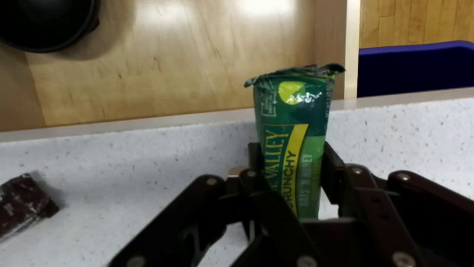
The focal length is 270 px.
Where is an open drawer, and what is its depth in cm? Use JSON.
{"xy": [166, 81], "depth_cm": 33.2}
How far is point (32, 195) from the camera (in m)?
0.185
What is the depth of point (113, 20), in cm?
31.1
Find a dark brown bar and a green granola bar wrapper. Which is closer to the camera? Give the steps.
Dark brown bar: pixel (24, 204), depth ≈ 18.2 cm
Green granola bar wrapper: pixel (291, 108), depth ≈ 13.4 cm
Comparison: 13.4 < 18.2
Closer to the camera: green granola bar wrapper
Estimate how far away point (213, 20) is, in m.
0.316
